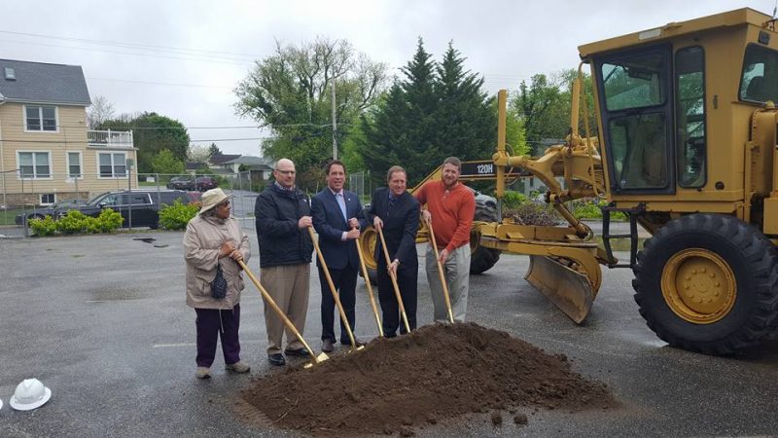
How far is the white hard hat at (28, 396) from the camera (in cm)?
437.1
